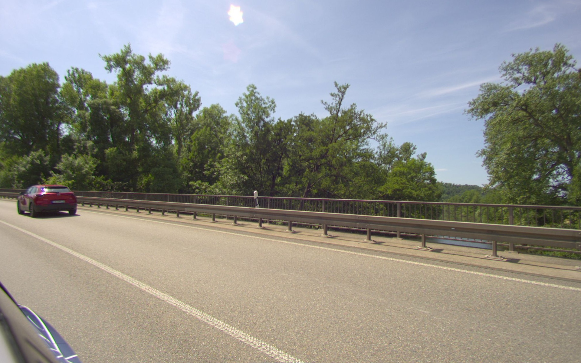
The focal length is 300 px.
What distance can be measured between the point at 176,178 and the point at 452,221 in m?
60.7

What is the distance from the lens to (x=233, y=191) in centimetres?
2879

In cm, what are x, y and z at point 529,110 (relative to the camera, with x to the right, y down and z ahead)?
(3749, -1041, 4646)

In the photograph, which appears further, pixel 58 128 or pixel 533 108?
pixel 58 128

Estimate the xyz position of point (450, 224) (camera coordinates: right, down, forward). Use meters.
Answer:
(3.30, 0.85, 6.07)

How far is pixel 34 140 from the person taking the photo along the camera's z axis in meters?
59.3

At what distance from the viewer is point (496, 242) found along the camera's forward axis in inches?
230

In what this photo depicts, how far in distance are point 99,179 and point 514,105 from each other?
63898 mm

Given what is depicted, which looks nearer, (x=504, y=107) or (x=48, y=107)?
(x=504, y=107)

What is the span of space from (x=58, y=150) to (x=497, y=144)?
285ft

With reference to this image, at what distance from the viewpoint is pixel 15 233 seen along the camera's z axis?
9.90 metres

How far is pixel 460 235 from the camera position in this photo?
5.99 m

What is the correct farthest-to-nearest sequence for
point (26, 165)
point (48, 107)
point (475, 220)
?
point (48, 107) → point (26, 165) → point (475, 220)

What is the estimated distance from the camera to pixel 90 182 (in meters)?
48.2

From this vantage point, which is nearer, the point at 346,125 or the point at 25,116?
the point at 346,125

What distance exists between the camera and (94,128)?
5551cm

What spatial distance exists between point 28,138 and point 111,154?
20.3m

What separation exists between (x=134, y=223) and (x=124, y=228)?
1.76 meters

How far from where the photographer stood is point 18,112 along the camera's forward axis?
180ft

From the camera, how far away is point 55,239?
28.8 feet

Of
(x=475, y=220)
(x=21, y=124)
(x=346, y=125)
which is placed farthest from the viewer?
(x=21, y=124)

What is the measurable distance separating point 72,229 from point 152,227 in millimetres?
2918

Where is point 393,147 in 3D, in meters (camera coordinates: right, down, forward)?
(19.72, -5.84, 55.51)
